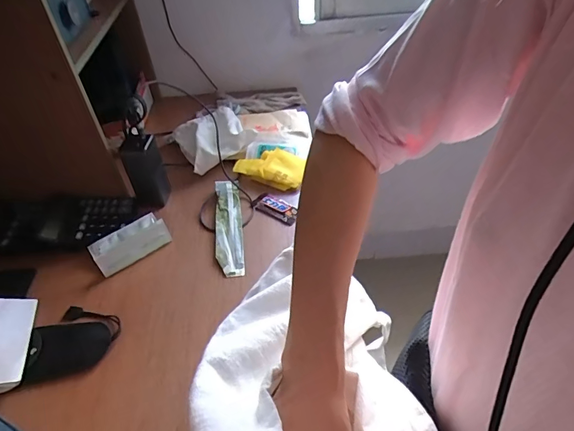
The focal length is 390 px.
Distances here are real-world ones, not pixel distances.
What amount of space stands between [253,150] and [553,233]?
0.637m

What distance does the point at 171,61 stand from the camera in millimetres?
739

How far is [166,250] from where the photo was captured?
645 millimetres

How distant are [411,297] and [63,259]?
3.836 ft

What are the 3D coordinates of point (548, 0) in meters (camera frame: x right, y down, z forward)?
(0.136, -0.112, 0.204)

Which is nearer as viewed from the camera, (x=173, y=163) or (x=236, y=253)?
(x=236, y=253)

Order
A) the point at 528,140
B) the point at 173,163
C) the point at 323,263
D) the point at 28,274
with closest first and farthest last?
the point at 528,140
the point at 323,263
the point at 28,274
the point at 173,163

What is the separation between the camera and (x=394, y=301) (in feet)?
4.688

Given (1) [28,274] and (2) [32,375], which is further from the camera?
(1) [28,274]

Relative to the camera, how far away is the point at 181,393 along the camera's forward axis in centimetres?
47.2

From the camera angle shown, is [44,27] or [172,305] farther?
[172,305]

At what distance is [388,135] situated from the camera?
300 mm

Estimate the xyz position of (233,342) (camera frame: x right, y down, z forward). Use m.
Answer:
(-0.047, 0.110, 0.341)

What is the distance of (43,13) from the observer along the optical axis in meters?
0.465

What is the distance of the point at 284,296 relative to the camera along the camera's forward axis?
1.278ft

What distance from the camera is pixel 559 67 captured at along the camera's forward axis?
19.3 cm

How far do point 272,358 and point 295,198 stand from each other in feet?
1.361

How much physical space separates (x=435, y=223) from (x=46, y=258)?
1.218 m

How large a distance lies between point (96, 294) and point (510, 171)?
56.5 centimetres

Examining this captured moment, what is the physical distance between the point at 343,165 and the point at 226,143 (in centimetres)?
47.9

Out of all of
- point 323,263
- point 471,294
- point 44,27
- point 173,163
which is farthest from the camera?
point 173,163

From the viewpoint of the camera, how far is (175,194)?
0.727 meters

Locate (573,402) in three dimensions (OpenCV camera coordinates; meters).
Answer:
(0.159, 0.103, 0.218)
